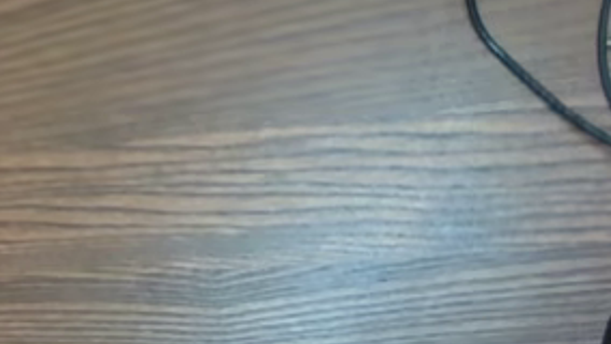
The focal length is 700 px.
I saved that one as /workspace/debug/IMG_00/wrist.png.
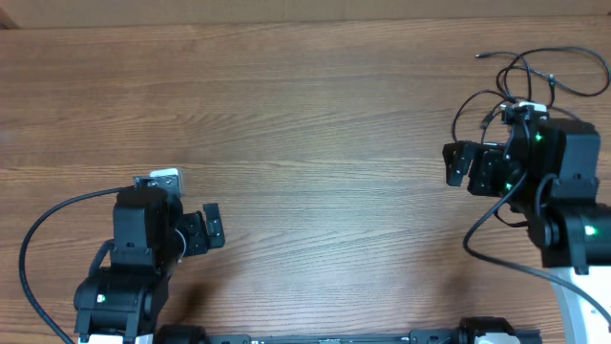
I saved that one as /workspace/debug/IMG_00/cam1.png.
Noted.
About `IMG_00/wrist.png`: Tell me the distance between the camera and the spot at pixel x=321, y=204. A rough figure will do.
14 inches.

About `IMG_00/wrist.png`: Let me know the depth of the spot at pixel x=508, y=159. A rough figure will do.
14 inches.

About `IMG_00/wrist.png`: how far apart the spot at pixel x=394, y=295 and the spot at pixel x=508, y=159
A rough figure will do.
3 inches.

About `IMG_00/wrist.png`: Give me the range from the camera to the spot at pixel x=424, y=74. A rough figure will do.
15 inches.

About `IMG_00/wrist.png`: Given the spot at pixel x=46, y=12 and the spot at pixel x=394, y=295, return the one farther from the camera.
The spot at pixel x=46, y=12.

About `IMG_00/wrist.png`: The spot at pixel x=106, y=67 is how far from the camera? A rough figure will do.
16 inches.

